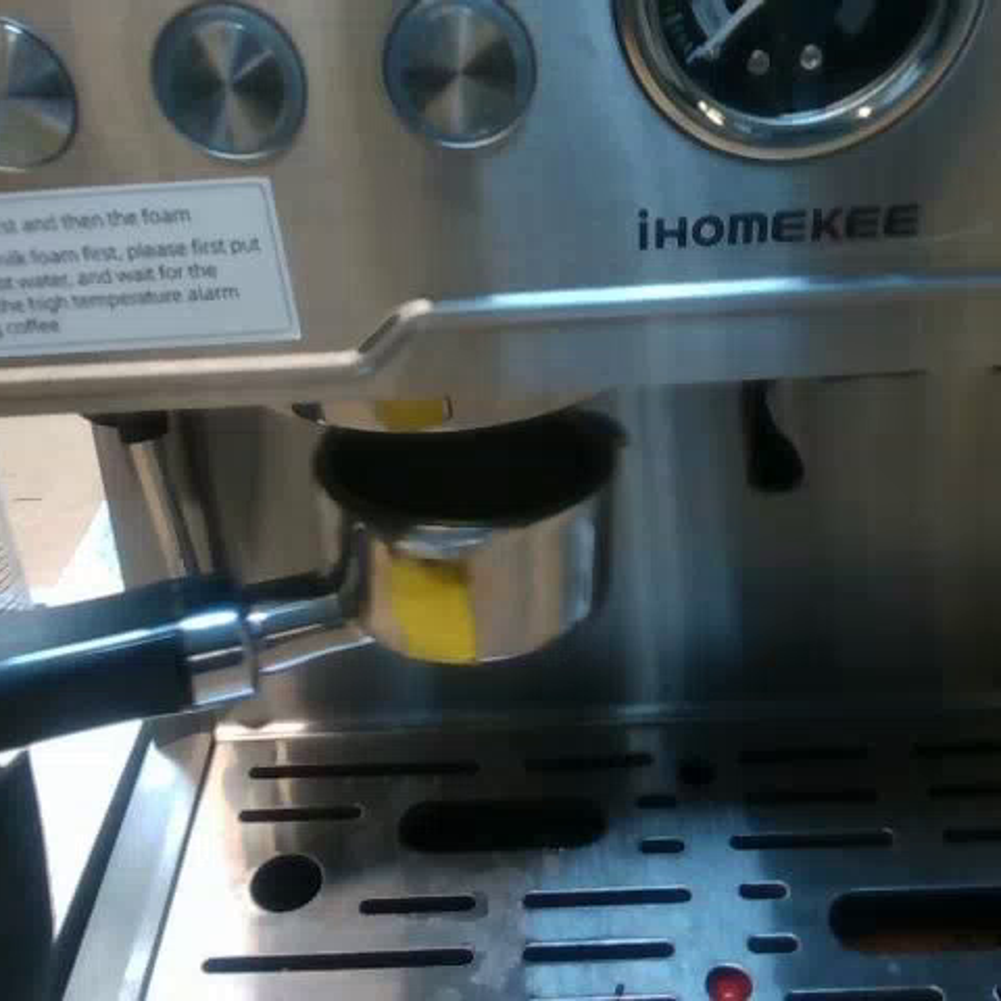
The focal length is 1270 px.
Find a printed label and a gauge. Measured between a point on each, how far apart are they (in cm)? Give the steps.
Printed label: pixel (144, 265), depth ≈ 18.2 cm
Gauge: pixel (766, 78), depth ≈ 17.2 cm
Offset in the image plane ≈ 8.9 cm
Depth offset = 18.2 - 17.2 = 1.0 cm
Distance = √(offset in the image plane² + depth offset²) = √(8.9² + 1.0²) = 9.0 cm
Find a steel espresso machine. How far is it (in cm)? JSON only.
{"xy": [474, 407], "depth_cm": 21.2}
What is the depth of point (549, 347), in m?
0.190
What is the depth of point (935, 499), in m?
0.340
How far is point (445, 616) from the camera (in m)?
0.241
